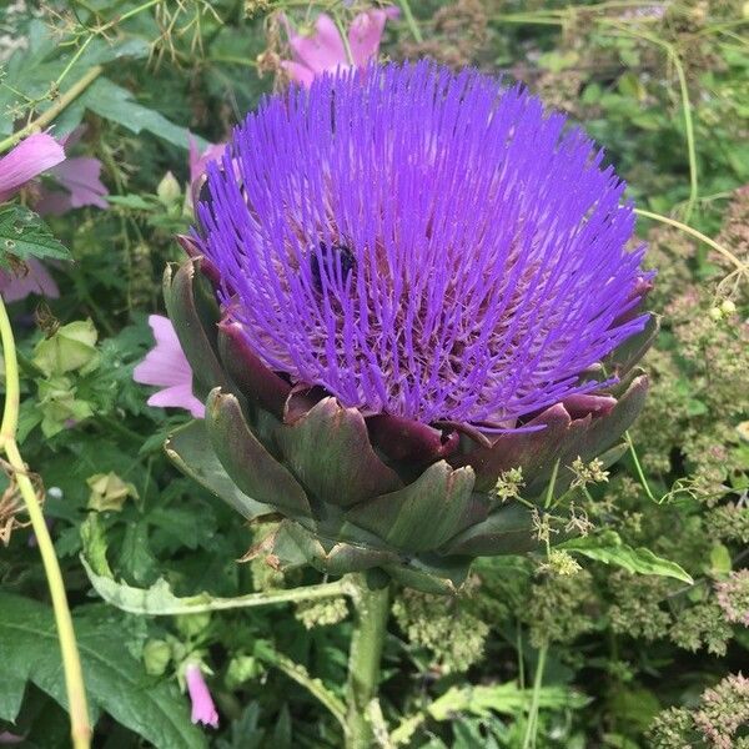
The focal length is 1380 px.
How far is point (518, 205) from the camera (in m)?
0.37
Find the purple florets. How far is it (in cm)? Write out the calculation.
Position in the image: (421, 246)
Opposite edges: (211, 186), (646, 317)
Apparent span = sqrt((646 - 211)^2 + (317 - 186)^2) = 454 px
Physical span: about 11.8 cm
Distance from the camera = focal length * physical span / apparent span = 1380 * 11.8 / 454 = 35.9 cm
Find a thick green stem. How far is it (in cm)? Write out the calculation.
Position in the image: (365, 663)
Opposite edges: (357, 748), (363, 576)
Apparent span = sqrt((363 - 357)^2 + (748 - 576)^2) = 172 px
Physical span: about 5.2 cm
Distance from the camera = focal length * physical span / apparent span = 1380 * 5.2 / 172 = 41.7 cm
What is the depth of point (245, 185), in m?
0.36
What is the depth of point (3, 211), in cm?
36.2
